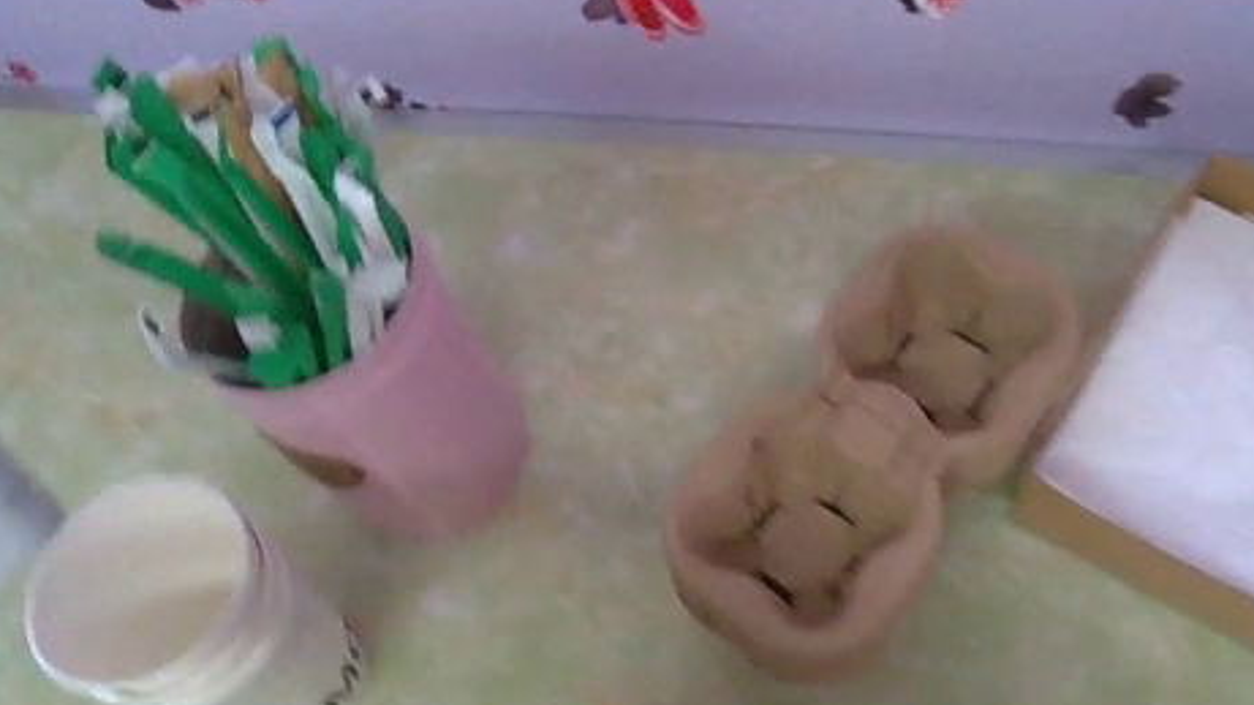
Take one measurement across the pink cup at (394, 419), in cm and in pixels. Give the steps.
True size ≈ 9.6 cm
Opposite edges: (319, 478), (485, 351)
Size in pixels = √((485 − 319)² + (478 − 351)²) = 209 px
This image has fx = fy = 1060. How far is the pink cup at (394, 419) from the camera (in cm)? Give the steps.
Distance from the camera = focal length × true size / size in pixels = 1060 × 9.6 / 209 = 48.7 cm
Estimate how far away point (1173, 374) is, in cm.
51.8
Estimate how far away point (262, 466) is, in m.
0.59
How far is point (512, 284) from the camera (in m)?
0.62
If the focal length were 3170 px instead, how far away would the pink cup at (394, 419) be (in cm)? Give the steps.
Distance from the camera = focal length × true size / size in pixels = 3170 × 9.6 / 209 = 145.6 cm
